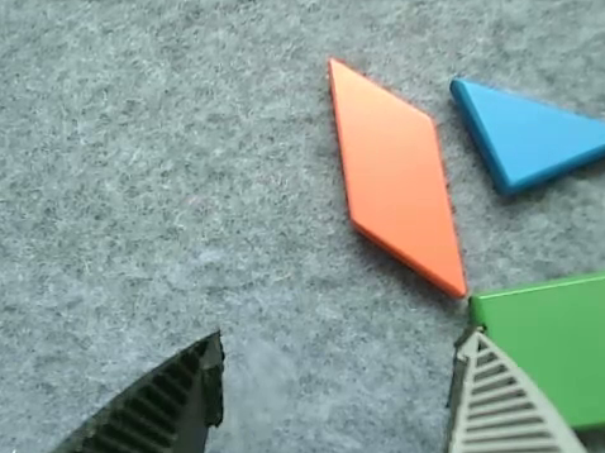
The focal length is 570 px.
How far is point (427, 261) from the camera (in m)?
0.143
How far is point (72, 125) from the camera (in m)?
0.181
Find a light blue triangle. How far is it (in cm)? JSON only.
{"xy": [533, 133], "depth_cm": 14.5}
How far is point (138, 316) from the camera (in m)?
0.163
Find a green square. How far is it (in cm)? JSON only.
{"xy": [571, 343], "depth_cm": 13.3}
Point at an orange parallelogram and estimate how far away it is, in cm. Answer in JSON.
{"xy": [396, 176], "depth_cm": 14.8}
